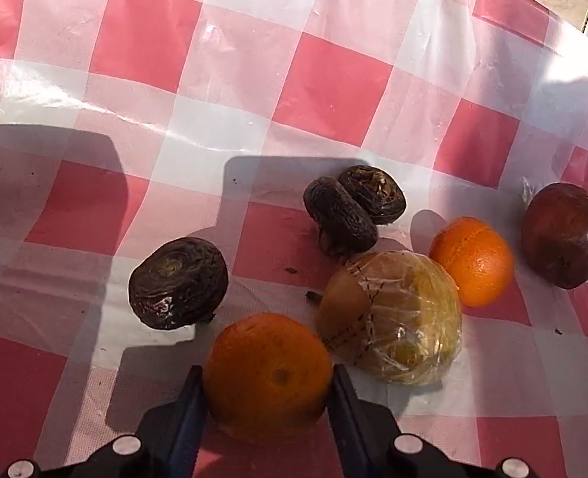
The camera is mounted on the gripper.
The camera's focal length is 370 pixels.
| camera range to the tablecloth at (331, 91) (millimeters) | 194 |
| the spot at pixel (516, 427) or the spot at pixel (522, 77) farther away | spot at pixel (522, 77) |
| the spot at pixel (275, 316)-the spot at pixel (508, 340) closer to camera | spot at pixel (275, 316) |
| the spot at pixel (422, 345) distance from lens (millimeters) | 126 |
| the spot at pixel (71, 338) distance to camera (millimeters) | 123 |
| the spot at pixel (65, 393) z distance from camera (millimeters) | 106 |
